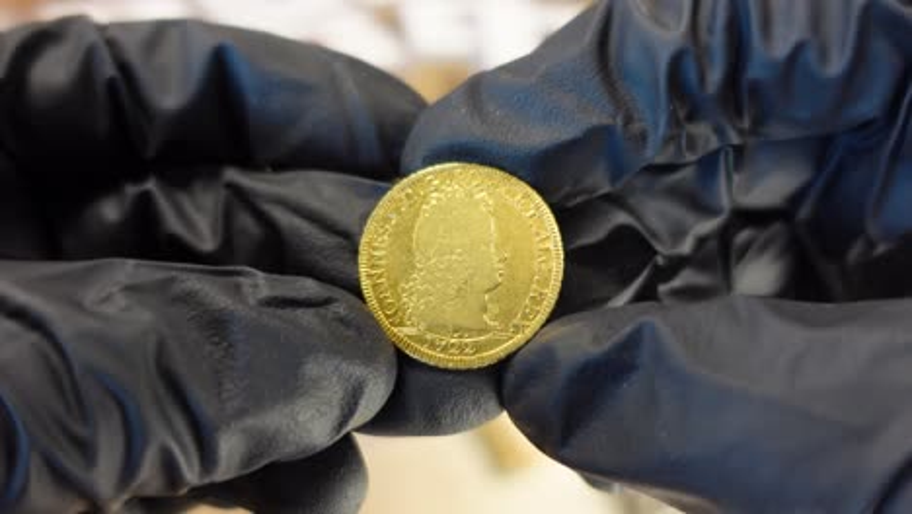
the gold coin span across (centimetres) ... 2.4
